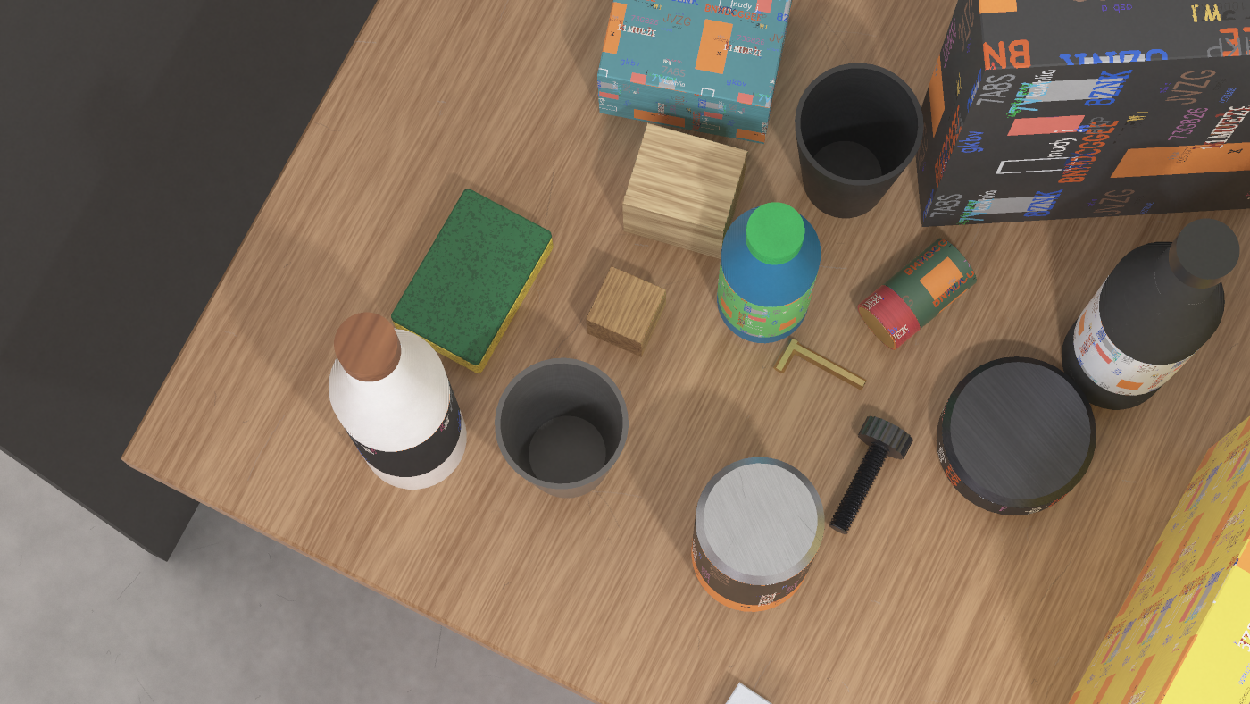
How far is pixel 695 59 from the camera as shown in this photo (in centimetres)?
131.1

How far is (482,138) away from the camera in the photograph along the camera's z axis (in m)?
1.371

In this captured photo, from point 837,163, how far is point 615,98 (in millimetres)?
135

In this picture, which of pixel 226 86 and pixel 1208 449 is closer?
pixel 1208 449

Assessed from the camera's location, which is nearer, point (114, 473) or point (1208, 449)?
point (1208, 449)

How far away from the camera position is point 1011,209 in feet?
4.363

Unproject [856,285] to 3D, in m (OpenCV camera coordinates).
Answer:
(0.133, -0.038, 1.349)

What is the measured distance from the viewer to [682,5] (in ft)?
4.325

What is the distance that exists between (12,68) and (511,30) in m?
0.295

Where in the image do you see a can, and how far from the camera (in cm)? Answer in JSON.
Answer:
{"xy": [1016, 436], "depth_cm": 129.2}

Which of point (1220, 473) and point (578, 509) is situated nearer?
point (1220, 473)

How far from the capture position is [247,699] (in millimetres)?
2205

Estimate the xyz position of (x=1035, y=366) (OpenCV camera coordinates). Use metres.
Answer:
(0.227, 0.008, 1.301)

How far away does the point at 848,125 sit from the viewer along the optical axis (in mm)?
1344

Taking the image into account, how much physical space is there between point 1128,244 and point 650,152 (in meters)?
0.283

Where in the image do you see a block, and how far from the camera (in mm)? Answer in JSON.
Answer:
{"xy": [626, 311], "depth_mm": 1312}

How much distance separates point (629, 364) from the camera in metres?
1.340

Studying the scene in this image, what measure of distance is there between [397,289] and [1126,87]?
0.441 meters

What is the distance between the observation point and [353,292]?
1351 mm
